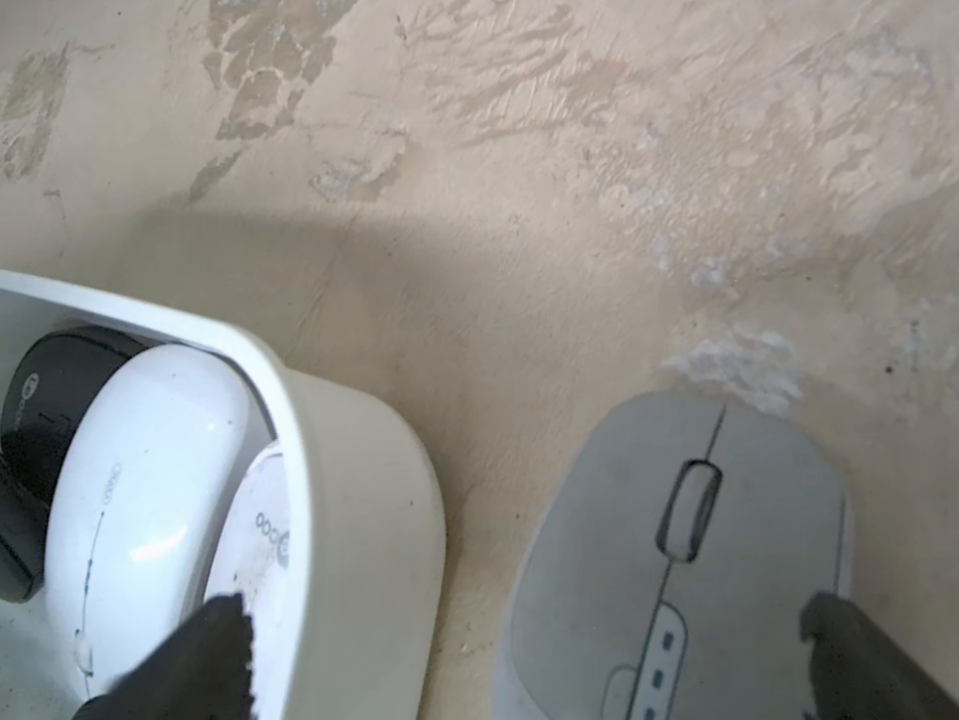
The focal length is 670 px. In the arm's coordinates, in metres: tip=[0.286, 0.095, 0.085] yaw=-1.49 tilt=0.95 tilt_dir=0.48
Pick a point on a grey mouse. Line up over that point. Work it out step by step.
Grey mouse: pixel (652, 699)
Where the gripper would land: (622, 622)
Error right in the picture ≈ 0.005 m
Error up in the picture ≈ -0.011 m
Picture right, in the arm's axes = (cos(yaw), sin(yaw)) = (cos(-1.49), sin(-1.49)) = (0.081, -0.997)
Picture up, in the arm's axes = (-sin(yaw), cos(yaw)) = (0.997, 0.081)
Move = error right × picture right + error up × picture up = 0.005 × (0.081, -0.997) + (-0.011) × (0.997, 0.081) = (-0.011, -0.006) m
Target = tip + move = (0.286, 0.095) + (-0.011, -0.006) = (0.275, 0.089) m
Distance to move = √((-0.011)² + (-0.006)²) = 0.013 m
Already lined up (within 0.02 m)? 0.013 < 0.02, so yes
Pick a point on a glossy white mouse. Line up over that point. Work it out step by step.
Glossy white mouse: pixel (170, 438)
Where the gripper would land: (622, 622)
Error right in the picture ≈ -0.145 m
Error up in the picture ≈ 0.040 m
Picture right, in the arm's axes = (cos(yaw), sin(yaw)) = (cos(-1.49), sin(-1.49)) = (0.081, -0.997)
Picture up, in the arm's axes = (-sin(yaw), cos(yaw)) = (0.997, 0.081)
Move = error right × picture right + error up × picture up = -0.145 × (0.081, -0.997) + 0.040 × (0.997, 0.081) = (0.028, 0.148) m
Target = tip + move = (0.286, 0.095) + (0.028, 0.148) = (0.314, 0.243) m
Distance to move = √(0.028² + 0.148²) = 0.151 m
Already lined up (within 0.02 m)? 0.151 ≥ 0.02, so no
